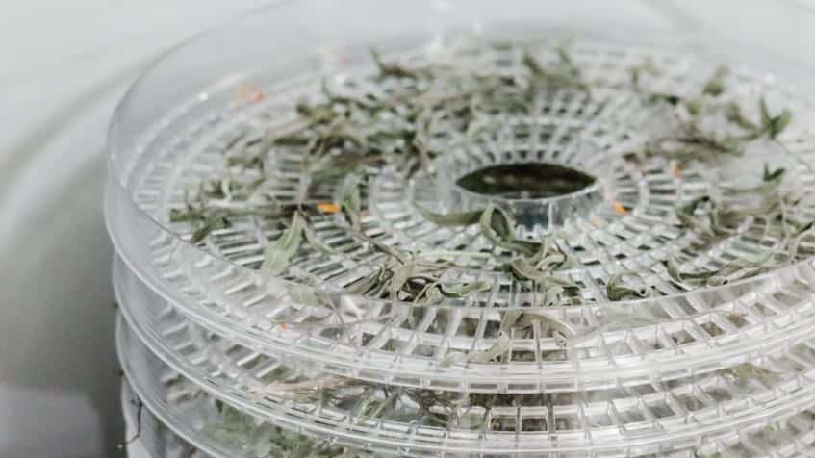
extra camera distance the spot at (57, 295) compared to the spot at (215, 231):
7 inches.
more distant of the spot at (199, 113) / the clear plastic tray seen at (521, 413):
The spot at (199, 113).
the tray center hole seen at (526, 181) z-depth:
37 inches.
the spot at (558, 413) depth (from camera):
33 inches.
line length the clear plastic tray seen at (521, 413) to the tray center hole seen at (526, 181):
6 inches.
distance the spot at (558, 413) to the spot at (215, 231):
7 inches.
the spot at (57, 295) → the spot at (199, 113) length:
5 inches.
